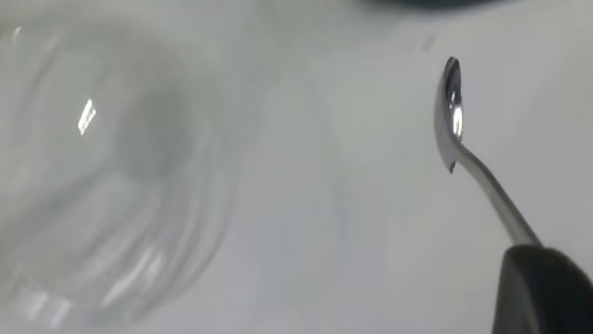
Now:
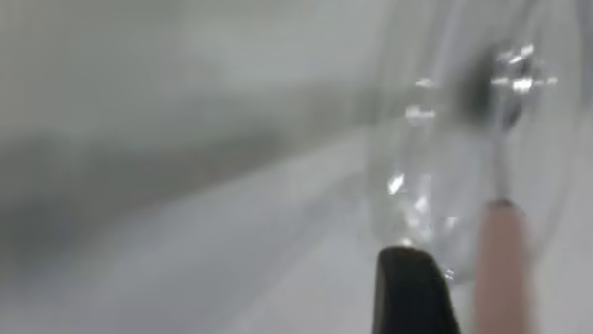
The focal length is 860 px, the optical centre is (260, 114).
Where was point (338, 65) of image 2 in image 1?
out of view
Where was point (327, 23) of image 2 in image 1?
out of view
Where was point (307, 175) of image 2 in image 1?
out of view
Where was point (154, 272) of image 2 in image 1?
out of view
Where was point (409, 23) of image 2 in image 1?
out of view
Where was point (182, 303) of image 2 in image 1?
out of view
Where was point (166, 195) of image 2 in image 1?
out of view
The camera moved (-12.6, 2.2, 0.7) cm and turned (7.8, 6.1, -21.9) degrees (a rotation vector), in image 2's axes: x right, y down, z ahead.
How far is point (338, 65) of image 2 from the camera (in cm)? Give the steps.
Same point in image 1: out of view, so can't triangulate
Estimated depth ~ 17.1 cm
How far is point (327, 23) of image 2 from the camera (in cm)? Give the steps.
Same point in image 1: out of view, so can't triangulate
Estimated depth ~ 16.4 cm
